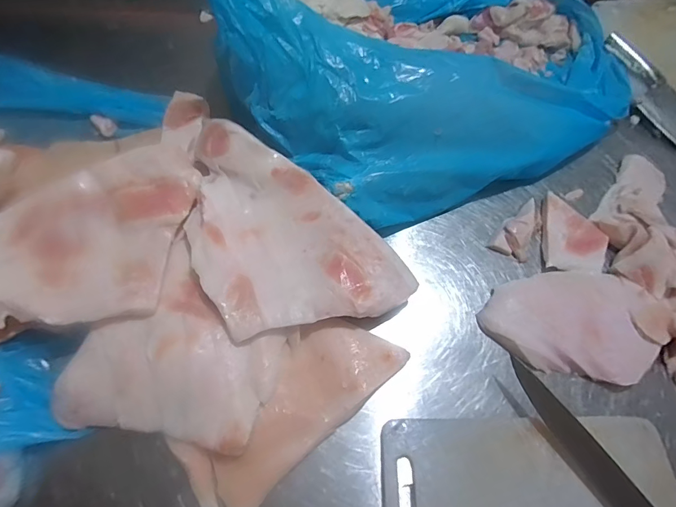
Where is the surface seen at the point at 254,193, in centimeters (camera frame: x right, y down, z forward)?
(-12.0, -8.5, 57.8)

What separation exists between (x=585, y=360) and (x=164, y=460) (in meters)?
0.539

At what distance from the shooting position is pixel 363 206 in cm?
57.5

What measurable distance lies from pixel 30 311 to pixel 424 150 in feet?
1.773

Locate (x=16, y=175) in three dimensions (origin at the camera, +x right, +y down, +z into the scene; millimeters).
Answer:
(-471, -114, 593)

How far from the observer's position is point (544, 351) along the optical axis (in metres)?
0.538

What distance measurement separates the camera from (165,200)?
0.549 meters

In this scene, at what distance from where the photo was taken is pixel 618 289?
1.870 ft

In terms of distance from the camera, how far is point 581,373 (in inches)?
21.00

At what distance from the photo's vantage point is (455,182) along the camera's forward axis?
0.617m

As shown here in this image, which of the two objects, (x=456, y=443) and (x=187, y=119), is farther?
(x=187, y=119)

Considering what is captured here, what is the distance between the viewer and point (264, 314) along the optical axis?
1.646ft

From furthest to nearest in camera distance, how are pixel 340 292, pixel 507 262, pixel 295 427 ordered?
pixel 507 262 → pixel 340 292 → pixel 295 427

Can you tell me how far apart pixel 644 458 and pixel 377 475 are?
32.1cm

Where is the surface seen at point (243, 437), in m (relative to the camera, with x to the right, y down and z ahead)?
(-0.105, 0.205, 0.450)

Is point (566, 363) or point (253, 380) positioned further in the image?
point (566, 363)

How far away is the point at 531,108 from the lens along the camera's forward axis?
62.8 cm

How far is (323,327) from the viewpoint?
550mm

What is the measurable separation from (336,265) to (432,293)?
154 millimetres

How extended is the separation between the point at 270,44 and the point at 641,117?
2.254ft

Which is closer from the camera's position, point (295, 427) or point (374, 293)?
point (295, 427)

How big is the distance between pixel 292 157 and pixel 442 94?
0.765 ft

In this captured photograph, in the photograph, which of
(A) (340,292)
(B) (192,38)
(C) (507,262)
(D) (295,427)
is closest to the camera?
(D) (295,427)
